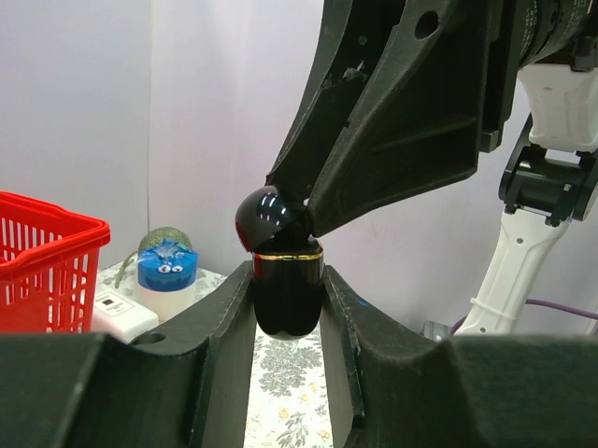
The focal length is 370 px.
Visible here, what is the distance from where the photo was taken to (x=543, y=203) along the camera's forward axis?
0.415 metres

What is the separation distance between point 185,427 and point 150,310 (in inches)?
26.93

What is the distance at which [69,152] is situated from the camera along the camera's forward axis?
0.736 meters

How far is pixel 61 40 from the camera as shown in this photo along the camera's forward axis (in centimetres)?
66.6

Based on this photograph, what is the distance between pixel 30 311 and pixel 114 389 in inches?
18.21

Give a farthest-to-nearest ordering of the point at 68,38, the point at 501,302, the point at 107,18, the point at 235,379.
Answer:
the point at 107,18
the point at 68,38
the point at 501,302
the point at 235,379

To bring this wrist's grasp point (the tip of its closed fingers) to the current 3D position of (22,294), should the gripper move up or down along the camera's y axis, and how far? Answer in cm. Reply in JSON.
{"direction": "down", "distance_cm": 5.5}

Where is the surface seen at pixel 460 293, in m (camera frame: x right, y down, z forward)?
(0.350, 0.137, 0.757)

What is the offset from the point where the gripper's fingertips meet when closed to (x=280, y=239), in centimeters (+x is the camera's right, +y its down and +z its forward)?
(-0.2, -1.4, -4.0)

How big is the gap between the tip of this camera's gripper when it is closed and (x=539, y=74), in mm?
288

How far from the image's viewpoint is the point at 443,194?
2.343 ft

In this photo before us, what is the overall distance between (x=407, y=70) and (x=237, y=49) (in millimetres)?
749

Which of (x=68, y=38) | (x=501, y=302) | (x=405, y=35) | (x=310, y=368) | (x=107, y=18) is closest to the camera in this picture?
(x=405, y=35)

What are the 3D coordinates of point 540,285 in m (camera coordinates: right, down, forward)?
(0.478, 0.111, 0.696)

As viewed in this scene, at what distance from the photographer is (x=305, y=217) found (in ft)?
0.415

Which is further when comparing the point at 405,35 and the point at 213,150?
the point at 213,150

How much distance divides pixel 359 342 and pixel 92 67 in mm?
856

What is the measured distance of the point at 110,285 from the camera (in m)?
0.786

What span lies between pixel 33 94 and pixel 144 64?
282mm

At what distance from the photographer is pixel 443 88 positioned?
0.146 metres

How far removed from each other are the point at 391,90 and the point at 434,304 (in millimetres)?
742

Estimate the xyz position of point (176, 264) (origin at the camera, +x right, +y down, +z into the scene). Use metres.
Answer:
(-0.216, 0.070, 0.684)

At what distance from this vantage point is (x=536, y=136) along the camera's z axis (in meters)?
0.395

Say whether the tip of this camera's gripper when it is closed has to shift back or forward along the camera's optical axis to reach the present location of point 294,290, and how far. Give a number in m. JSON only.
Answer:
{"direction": "back", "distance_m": 0.045}

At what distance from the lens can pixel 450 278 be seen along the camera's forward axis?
0.755 metres

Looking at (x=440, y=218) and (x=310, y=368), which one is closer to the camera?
(x=310, y=368)
